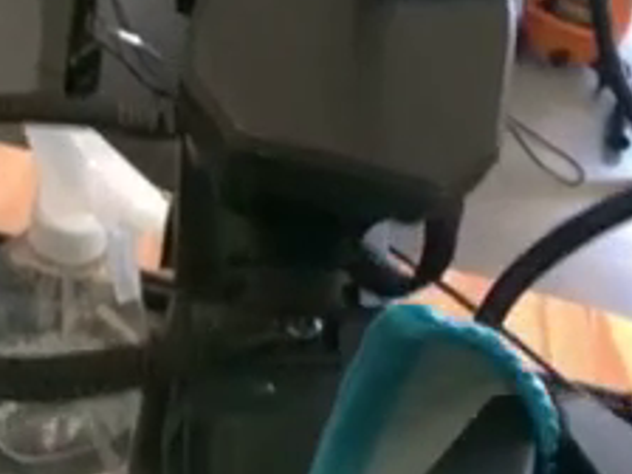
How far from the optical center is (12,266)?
0.442 metres

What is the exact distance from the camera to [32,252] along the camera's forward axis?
1.391 feet

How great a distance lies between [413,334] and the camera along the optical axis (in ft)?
0.363

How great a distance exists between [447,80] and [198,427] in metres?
0.101

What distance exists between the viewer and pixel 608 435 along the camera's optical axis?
8.7cm

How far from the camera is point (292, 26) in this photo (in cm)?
17.0

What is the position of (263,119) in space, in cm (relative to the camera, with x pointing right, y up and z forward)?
(-0.8, 2.0, 16.4)

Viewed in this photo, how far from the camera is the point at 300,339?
22.2cm

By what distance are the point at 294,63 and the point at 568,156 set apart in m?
2.782

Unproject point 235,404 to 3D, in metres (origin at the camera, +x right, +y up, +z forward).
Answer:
(-0.018, -0.039, 0.219)

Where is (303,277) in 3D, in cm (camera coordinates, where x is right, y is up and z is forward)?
(-0.2, -1.0, 22.2)

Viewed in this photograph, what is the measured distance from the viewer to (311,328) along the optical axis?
0.730 ft

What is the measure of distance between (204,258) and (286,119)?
2.95 inches

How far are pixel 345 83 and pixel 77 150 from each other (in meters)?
0.255

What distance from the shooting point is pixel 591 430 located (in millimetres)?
90

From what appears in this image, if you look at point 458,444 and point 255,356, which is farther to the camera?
point 255,356

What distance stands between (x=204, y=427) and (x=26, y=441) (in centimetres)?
30.3

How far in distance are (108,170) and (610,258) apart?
2266mm

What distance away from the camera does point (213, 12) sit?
0.553ft
